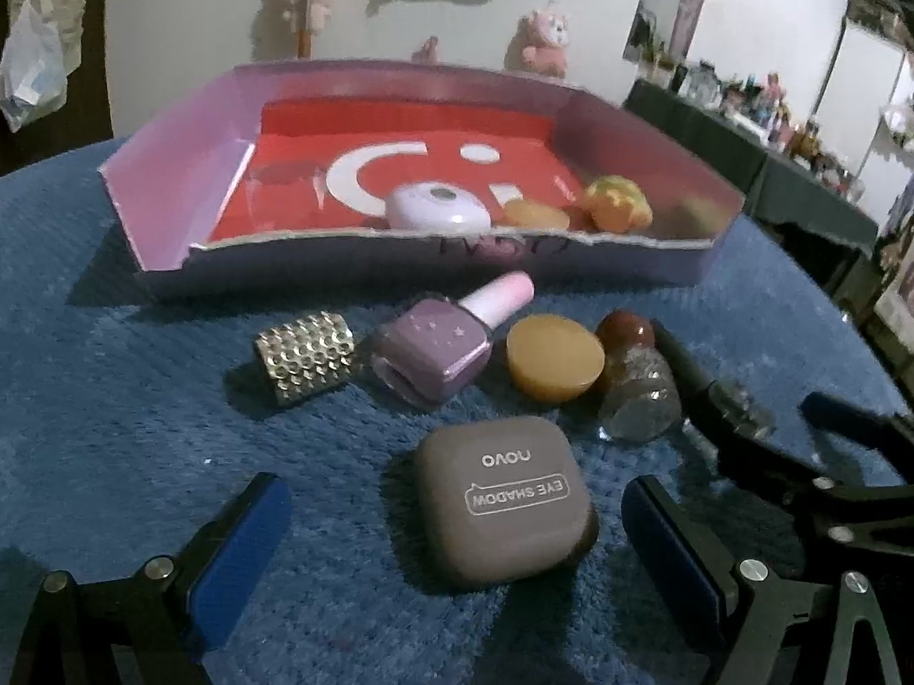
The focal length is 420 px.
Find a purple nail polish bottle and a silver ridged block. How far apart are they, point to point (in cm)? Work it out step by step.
Purple nail polish bottle: pixel (436, 347), depth ≈ 14.1 cm
Silver ridged block: pixel (306, 357), depth ≈ 12.5 cm
Difference across the image ≈ 4.0 cm
Depth difference = 14.1 − 12.5 = 1.6 cm
Distance = √(difference across the image² + depth difference²) = √(4.0² + 1.6²) = 4.3 cm
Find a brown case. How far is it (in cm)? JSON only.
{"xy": [508, 511], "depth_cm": 10.5}
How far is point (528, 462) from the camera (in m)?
0.116
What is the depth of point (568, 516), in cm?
10.7
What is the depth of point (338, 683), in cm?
8.2
